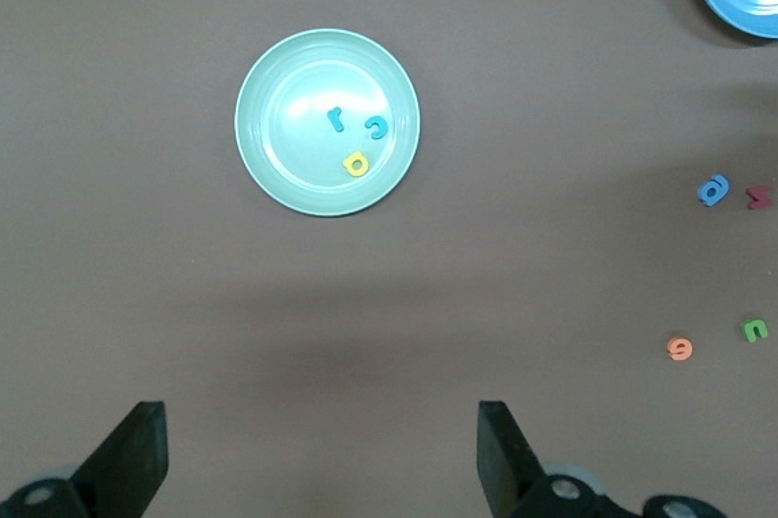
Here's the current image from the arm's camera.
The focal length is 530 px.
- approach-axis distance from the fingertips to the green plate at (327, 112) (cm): 43
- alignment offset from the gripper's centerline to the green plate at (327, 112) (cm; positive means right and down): (-2, -14)
